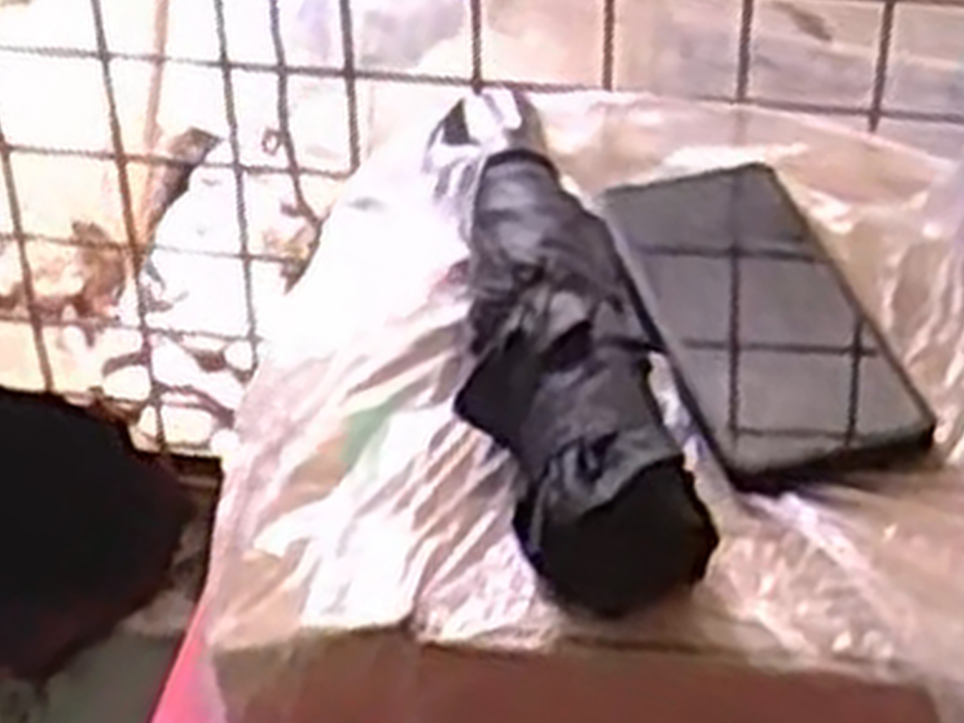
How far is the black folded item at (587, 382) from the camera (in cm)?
69.3
